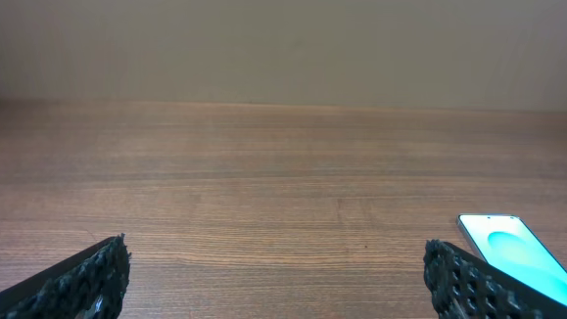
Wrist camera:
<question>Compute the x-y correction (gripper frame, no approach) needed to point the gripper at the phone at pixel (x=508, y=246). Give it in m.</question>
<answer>0.228 m to the right / 0.160 m down</answer>
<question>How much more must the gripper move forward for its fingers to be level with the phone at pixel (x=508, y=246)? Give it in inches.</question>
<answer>6.7 in</answer>
